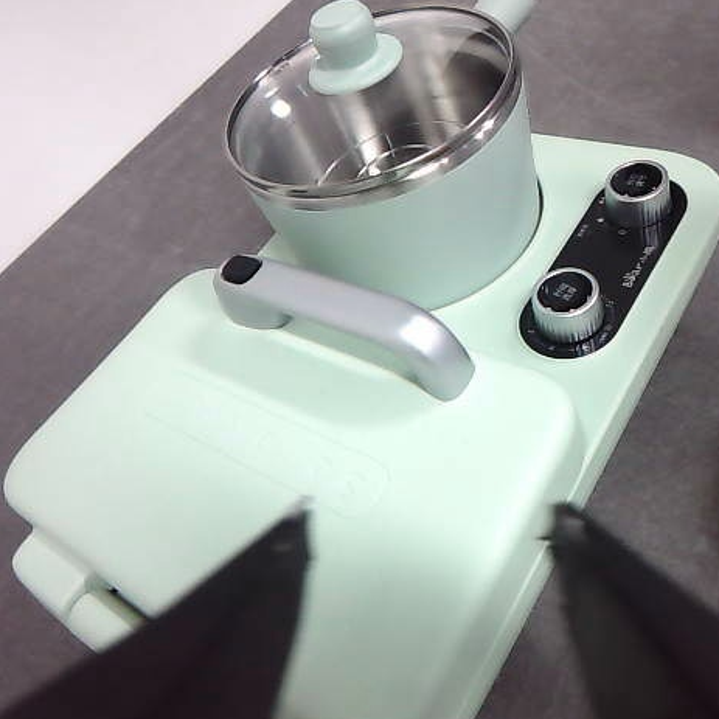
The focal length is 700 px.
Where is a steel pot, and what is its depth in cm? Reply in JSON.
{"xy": [365, 101], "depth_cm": 36.5}
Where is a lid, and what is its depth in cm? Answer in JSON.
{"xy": [427, 86], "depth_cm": 41.7}
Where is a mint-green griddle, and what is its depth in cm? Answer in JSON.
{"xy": [213, 423], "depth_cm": 33.5}
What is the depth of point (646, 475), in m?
0.35
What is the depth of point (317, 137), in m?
0.42
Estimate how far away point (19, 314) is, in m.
0.59
